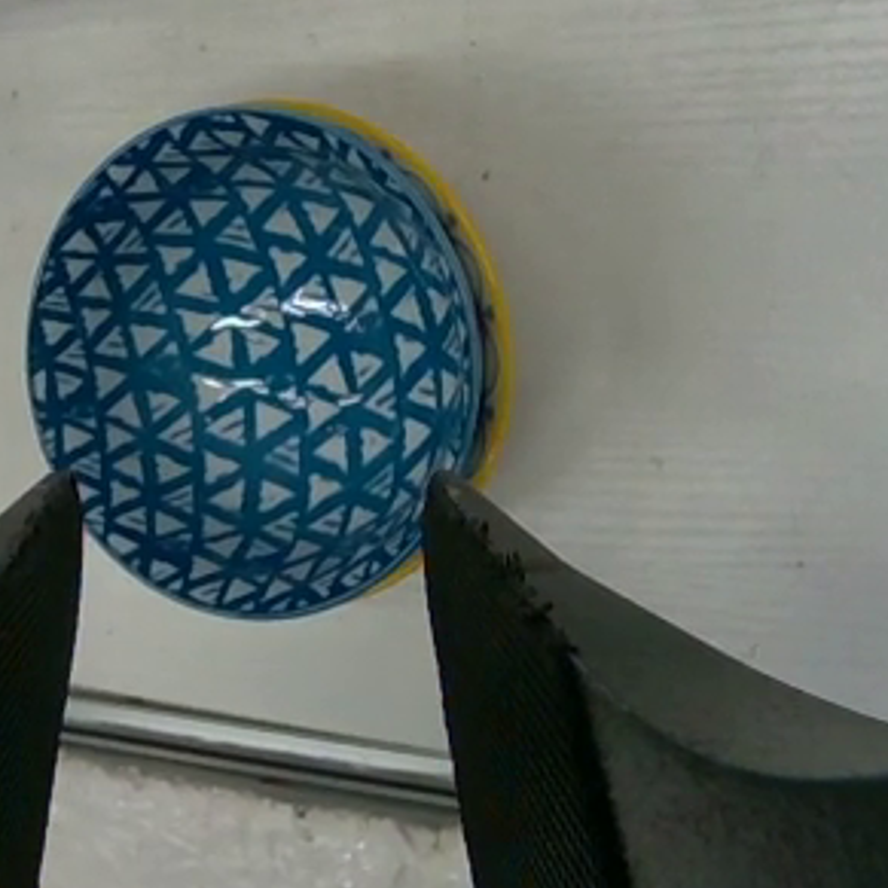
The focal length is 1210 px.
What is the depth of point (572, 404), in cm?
31.0
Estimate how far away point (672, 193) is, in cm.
29.6
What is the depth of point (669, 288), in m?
0.298
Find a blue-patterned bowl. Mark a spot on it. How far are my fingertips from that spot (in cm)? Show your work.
Where the fingertips would meet: at (253, 468), depth ≈ 14.9 cm
Blue-patterned bowl: at (263, 364), depth ≈ 32.0 cm
Ahead = object depth − fingertip depth = 32.0 − 14.9 = 17.1 cm
Right of the fingertips ≈ 0.1 cm
Down from the fingertips ≈ -0.7 cm
Total distance = √(ahead² + right² + down²) = √(17.1² + 0.1² + (-0.7)²) = 17.1 cm
